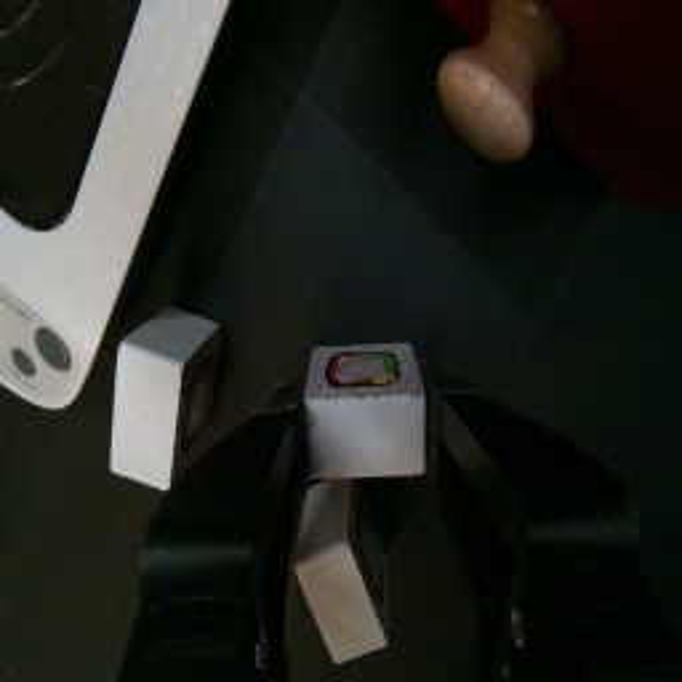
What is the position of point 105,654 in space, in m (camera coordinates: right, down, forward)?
(-0.112, 0.111, 0.194)

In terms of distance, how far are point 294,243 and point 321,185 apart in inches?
0.71

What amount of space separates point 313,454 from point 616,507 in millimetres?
74

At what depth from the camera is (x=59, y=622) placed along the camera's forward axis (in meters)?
0.19

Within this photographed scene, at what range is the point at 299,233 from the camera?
0.15 metres

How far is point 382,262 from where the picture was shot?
14.8 centimetres

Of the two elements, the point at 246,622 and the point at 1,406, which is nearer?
the point at 246,622

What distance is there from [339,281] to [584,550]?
99 millimetres

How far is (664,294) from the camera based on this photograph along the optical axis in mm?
142

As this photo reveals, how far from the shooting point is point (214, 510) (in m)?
0.08

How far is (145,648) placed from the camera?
6.7 centimetres

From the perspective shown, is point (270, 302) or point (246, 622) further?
point (270, 302)

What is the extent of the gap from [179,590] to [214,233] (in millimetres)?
102

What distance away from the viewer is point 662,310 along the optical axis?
143 millimetres

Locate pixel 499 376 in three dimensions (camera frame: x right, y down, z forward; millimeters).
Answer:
(57, 10, 152)

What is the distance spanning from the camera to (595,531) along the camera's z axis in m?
0.07

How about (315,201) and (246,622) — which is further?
(315,201)
